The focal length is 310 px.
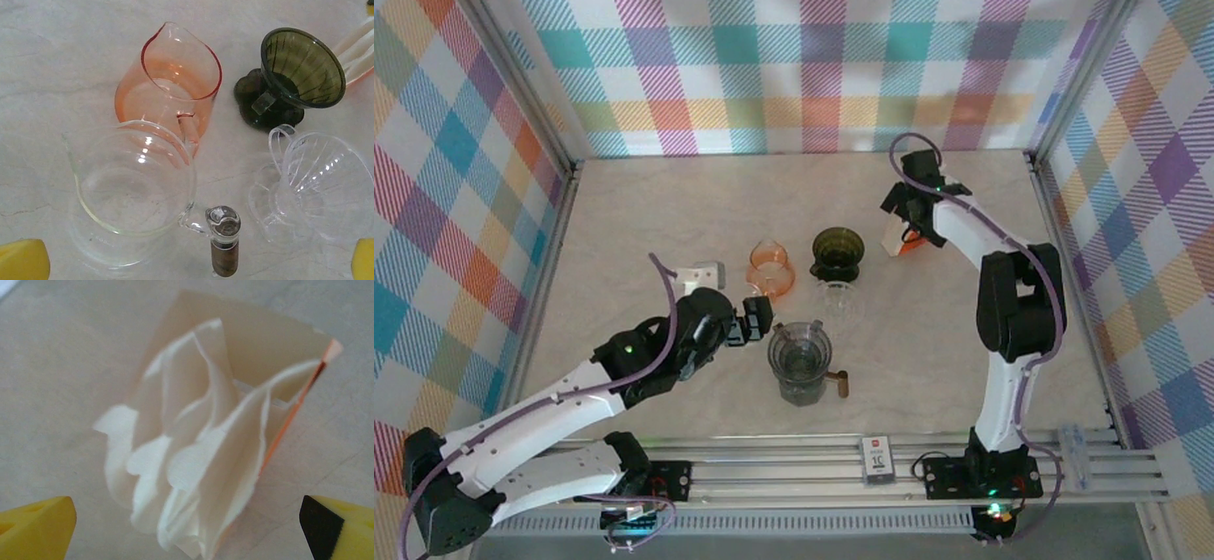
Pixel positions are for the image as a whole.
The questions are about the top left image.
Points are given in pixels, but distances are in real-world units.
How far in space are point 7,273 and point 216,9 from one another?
44.1cm

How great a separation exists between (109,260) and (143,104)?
0.15m

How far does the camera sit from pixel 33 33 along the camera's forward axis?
0.34 meters

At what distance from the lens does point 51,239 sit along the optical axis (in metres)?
0.26

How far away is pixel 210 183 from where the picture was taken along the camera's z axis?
323 mm

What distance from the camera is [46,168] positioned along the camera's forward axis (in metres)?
0.28

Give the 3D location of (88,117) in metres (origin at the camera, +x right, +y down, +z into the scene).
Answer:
(-0.101, -0.023, 0.314)

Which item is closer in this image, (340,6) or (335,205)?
(335,205)

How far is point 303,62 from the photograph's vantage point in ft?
1.19

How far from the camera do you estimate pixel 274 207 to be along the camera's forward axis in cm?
33.2

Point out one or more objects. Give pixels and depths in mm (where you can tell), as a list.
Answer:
- clear dripper [326, 186]
- orange glass pitcher [175, 82]
- wooden-tipped handle [224, 248]: 208 mm
- clear glass server [128, 194]
- dark green dripper [301, 70]: 367 mm

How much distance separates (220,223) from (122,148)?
150 mm

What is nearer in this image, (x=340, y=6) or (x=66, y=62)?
(x=66, y=62)

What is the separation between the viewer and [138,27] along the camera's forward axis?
15.18 inches

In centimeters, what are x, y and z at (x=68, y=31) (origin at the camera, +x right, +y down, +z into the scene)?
(-13.6, -12.5, 35.2)

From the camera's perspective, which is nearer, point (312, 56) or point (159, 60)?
point (159, 60)

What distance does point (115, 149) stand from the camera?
1.007ft

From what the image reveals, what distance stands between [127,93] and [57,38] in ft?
0.35
